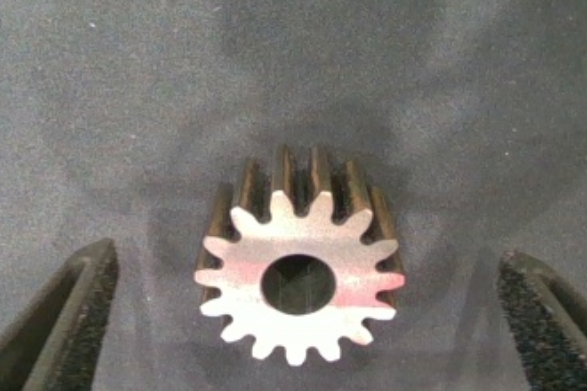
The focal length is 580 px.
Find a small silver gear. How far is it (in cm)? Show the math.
Pixel: (301, 274)
Edge pixels: (209, 231), (403, 284)
Apparent size = √((403 − 209)² + (284 − 231)²) = 201 px
True size ≈ 3.9 cm
Depth = focal length × true size ÷ apparent size = 580 × 3.9 ÷ 201 = 11.3 cm
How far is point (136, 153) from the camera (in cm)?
12.7
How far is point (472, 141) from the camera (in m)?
0.124
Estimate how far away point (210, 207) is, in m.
0.134
